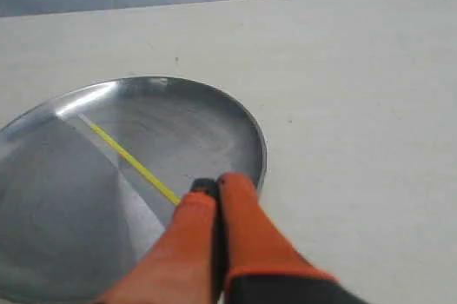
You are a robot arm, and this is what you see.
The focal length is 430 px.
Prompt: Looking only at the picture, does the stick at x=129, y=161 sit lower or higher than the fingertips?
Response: In the picture, the stick at x=129, y=161 appears higher than the fingertips.

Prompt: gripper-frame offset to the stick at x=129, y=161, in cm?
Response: Go 7.5 cm to the left, 11.4 cm down and 23.8 cm forward.

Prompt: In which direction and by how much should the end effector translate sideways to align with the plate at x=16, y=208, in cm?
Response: Best guess: 15.9 cm to the left.

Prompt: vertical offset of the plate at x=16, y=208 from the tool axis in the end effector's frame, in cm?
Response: In the gripper frame, the vertical correction needed to align with the plate at x=16, y=208 is 13.3 cm down.

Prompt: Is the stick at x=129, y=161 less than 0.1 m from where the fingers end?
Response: Nope.

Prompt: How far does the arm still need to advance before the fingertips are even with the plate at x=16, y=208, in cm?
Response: About 19.5 cm.

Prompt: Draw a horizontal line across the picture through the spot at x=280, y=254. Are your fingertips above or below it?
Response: In the picture, the fingertips are above the spot at x=280, y=254.

